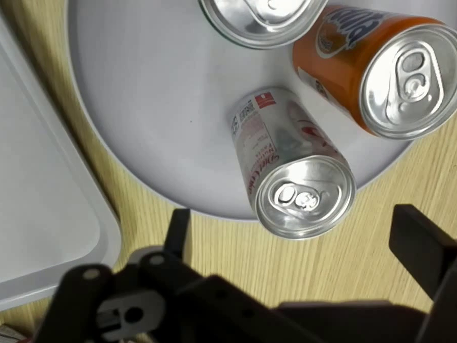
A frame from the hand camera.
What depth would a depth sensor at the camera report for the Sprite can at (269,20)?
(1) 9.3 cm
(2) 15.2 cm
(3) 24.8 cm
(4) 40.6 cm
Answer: 2
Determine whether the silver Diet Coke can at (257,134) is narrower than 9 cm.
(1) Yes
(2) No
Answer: 1
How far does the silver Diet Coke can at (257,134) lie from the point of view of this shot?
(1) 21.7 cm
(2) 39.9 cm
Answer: 1
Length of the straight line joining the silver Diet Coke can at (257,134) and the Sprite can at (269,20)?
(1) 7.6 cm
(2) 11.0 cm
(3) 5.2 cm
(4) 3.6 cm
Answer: 1
